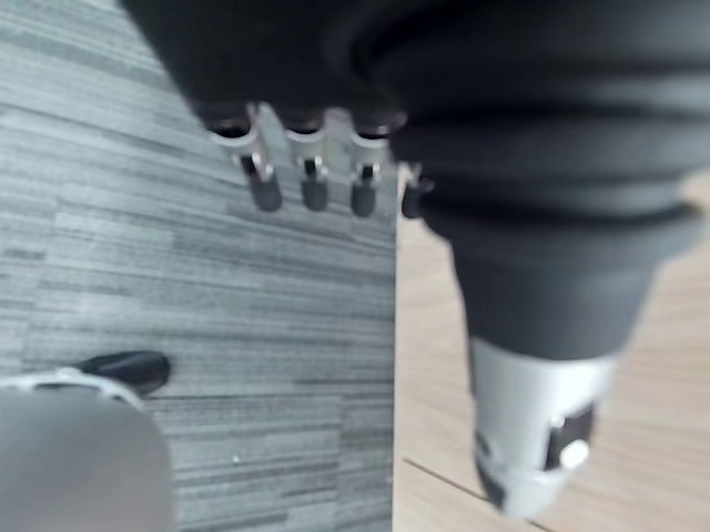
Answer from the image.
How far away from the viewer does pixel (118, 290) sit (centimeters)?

49.3 cm

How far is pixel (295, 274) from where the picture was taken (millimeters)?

625 mm

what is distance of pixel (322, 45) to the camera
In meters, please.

0.050 m

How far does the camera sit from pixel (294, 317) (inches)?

24.0 in

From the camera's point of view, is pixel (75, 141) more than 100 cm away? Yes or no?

No

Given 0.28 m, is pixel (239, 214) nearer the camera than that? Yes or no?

No

